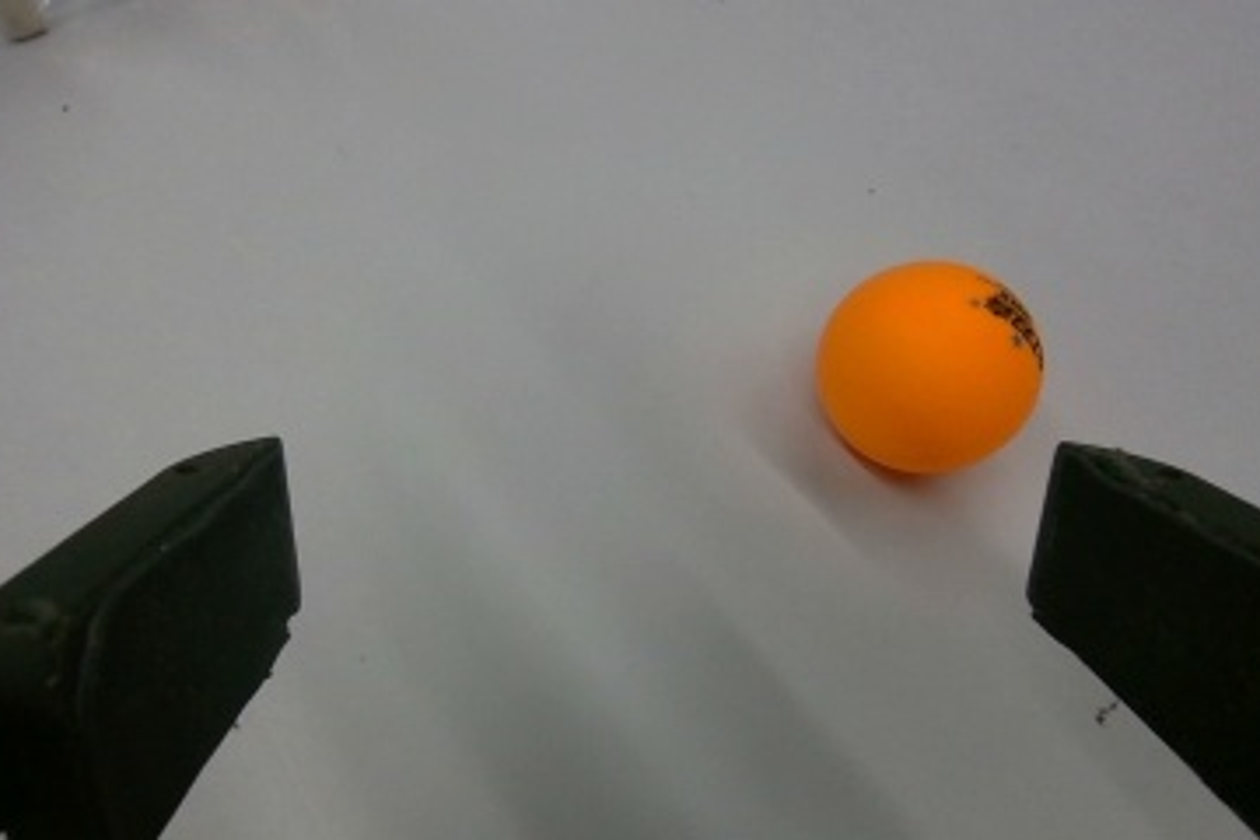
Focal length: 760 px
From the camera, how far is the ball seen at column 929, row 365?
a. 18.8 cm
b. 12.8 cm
b
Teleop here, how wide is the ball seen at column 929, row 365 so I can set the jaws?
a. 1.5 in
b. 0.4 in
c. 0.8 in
a
